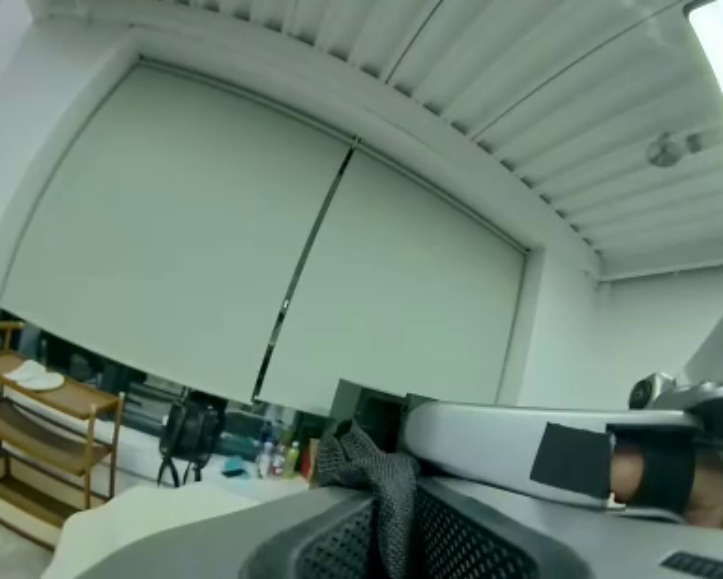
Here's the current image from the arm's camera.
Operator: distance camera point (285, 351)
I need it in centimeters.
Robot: Looks like 148.4 centimeters.
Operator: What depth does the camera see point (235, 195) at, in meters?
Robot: The camera is 1.540 meters from point (235, 195).
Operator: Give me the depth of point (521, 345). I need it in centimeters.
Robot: That's 190.0 centimeters.
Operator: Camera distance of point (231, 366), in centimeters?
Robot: Its depth is about 138.3 centimeters.
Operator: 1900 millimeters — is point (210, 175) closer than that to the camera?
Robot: Yes.
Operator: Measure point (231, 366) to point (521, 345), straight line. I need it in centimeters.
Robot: ~196.2 centimeters
